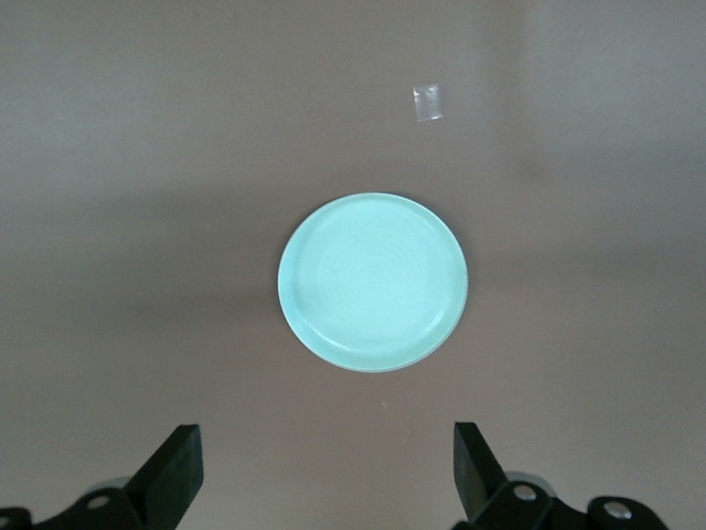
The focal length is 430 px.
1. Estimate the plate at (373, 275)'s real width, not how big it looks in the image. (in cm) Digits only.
18.8
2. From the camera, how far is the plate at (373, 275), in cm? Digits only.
42.9
